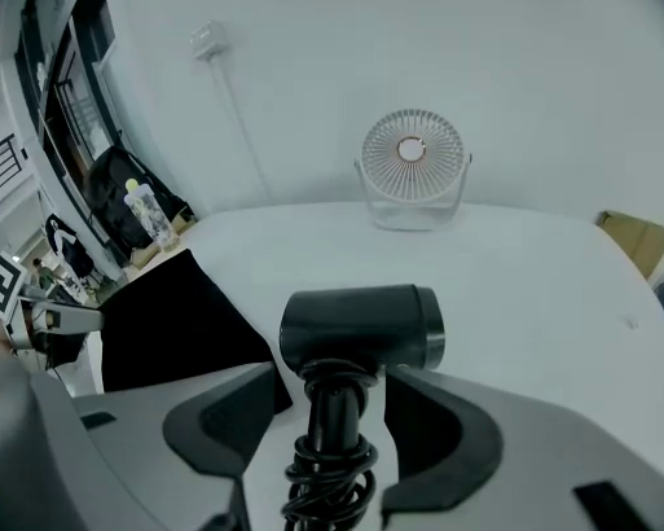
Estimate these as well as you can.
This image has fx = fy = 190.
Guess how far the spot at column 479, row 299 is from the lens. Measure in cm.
19.0

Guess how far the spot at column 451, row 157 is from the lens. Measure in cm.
22.1

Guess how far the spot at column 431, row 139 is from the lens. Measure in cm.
22.8

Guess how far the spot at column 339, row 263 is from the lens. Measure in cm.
29.1

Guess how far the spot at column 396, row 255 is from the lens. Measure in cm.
27.6

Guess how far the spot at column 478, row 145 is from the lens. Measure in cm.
34.3

